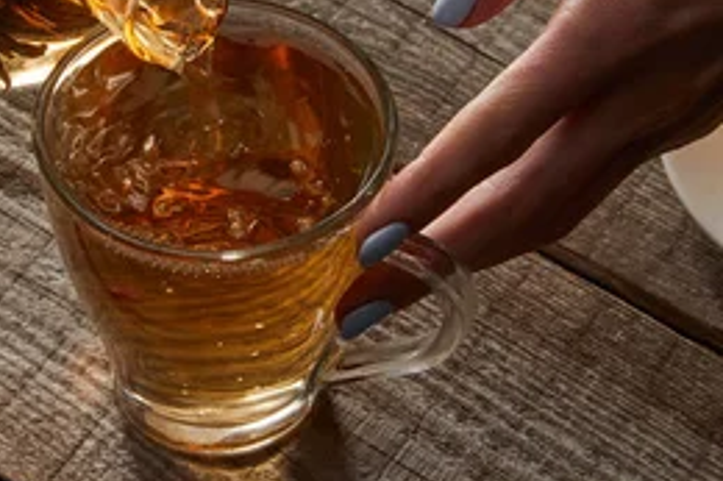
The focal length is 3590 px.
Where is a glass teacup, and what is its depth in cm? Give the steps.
Location: (232, 226)
Opposite edges: (109, 37), (304, 415)
Apparent size = √((304 − 109)² + (415 − 37)²) = 425 px
True size ≈ 10.1 cm
Depth = focal length × true size ÷ apparent size = 3590 × 10.1 ÷ 425 = 85.3 cm
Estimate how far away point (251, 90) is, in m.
0.869
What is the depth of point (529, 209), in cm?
85.2
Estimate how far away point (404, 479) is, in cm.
88.4
